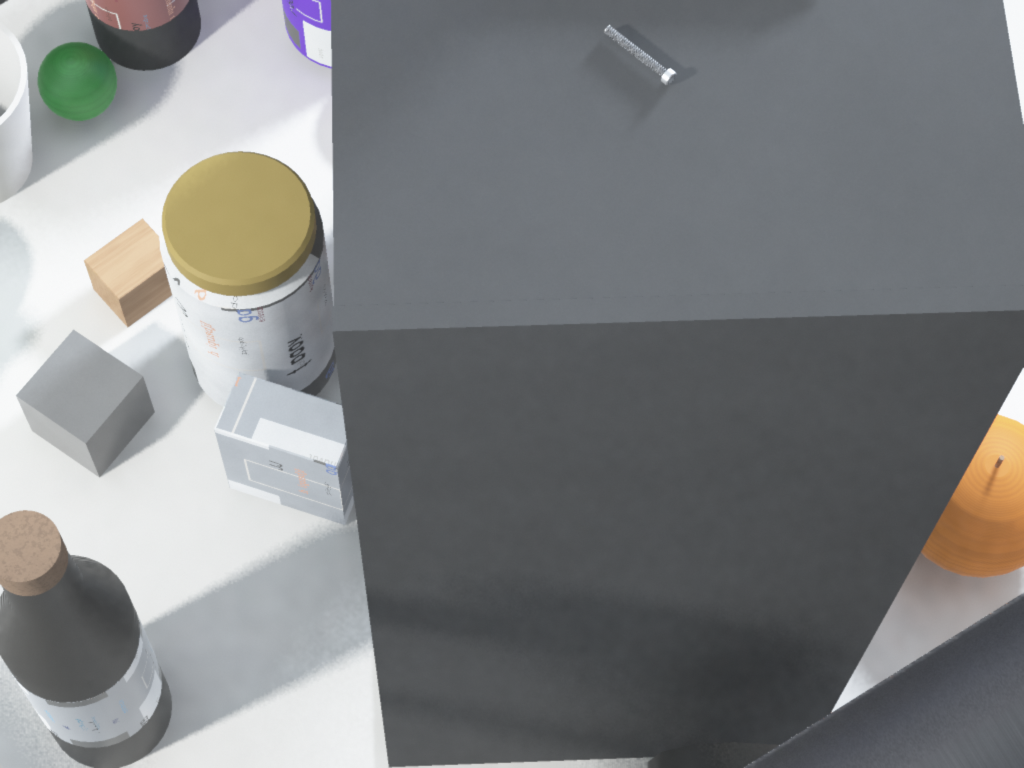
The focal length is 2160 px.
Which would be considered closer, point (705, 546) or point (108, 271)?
point (705, 546)

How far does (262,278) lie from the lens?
38.97 inches

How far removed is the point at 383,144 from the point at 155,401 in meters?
0.521

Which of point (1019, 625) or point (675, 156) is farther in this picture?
point (675, 156)

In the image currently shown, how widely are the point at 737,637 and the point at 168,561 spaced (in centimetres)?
33.7

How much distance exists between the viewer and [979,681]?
0.507m

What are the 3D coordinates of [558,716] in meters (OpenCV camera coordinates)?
(0.021, 0.151, 0.980)

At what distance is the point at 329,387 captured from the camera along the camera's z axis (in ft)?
3.715

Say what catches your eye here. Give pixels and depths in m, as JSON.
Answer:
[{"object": "ball", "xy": [77, 81], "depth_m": 1.161}, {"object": "box", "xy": [286, 448], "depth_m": 1.034}]

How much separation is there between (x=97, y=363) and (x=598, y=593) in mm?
367

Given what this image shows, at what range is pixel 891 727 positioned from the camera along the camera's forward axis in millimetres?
513

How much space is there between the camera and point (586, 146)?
0.635 m

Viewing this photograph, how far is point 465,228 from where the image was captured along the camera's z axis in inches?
24.51

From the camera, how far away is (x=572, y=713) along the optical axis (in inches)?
38.44

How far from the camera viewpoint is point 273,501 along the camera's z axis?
110.3cm

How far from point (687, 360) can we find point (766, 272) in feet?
0.121

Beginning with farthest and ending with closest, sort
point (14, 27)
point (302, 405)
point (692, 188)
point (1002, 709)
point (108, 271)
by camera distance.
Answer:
point (14, 27) → point (108, 271) → point (302, 405) → point (692, 188) → point (1002, 709)

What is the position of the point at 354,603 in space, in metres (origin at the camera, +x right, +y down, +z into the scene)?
(-0.079, 0.110, 1.083)
